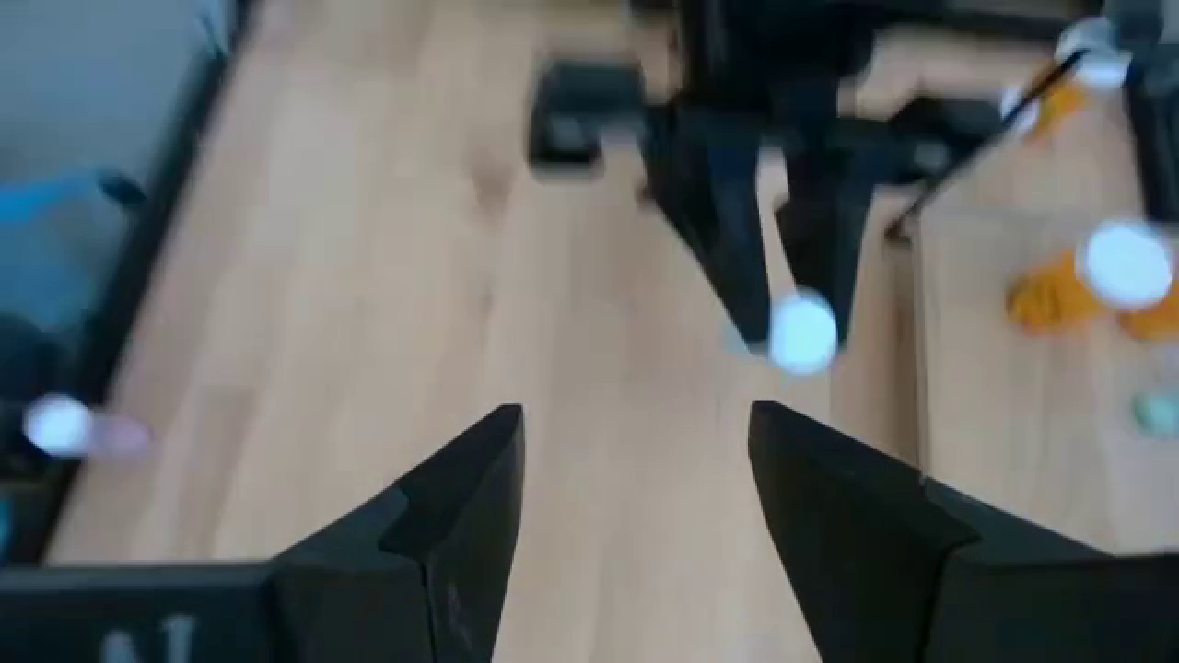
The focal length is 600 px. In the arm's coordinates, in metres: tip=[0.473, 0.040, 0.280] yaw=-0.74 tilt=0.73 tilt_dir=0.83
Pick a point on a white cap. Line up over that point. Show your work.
White cap: at (804, 339)
Going straight down, the gripper lands at: (603, 514)
Offset right in the image ≈ 0.065 m
Offset up in the image ≈ 0.049 m
Image right, in the arm's axes = (cos(yaw), sin(yaw)) = (cos(-0.74), sin(-0.74)) = (0.738, -0.674)
Image up, in the arm's axes = (-sin(yaw), cos(yaw)) = (0.674, 0.738)
Move = offset right * image right + offset up * image up = 0.065 * (0.738, -0.674) + 0.049 * (0.674, 0.738) = (0.081, -0.008) m
Goal = tip + move = (0.473, 0.040) + (0.081, -0.008) = (0.554, 0.032) m
Length of the move = sqrt(0.081^2 + (-0.008)^2) = 0.081 m
Lined up already (within 0.02 m)? 0.081 >= 0.02, so no
